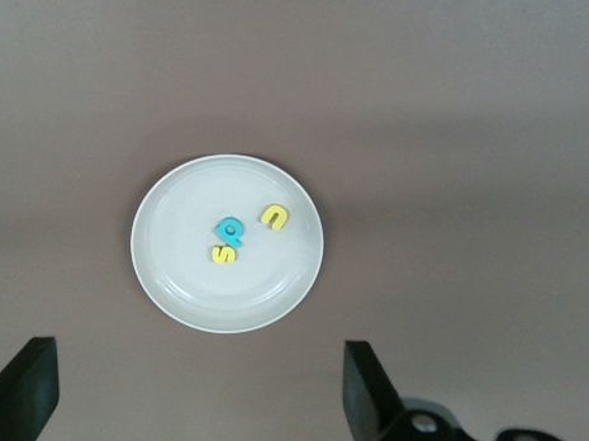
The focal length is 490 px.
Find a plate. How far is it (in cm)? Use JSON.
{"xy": [236, 297], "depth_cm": 54.3}
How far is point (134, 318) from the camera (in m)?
0.55
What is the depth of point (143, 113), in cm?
49.4
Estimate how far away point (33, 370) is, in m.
0.13
